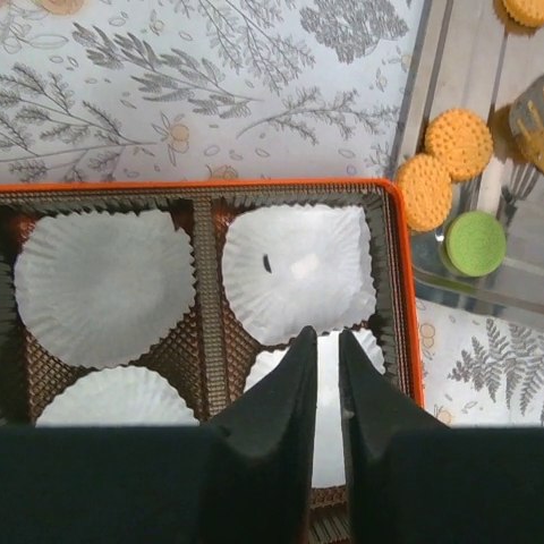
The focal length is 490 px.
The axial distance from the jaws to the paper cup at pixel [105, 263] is 10.0cm.
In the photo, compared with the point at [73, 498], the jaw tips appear higher.
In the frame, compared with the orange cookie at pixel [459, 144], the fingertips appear lower.
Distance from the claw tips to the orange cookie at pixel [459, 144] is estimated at 22.9cm.
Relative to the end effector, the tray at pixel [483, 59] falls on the right.
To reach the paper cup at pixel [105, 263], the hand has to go left.
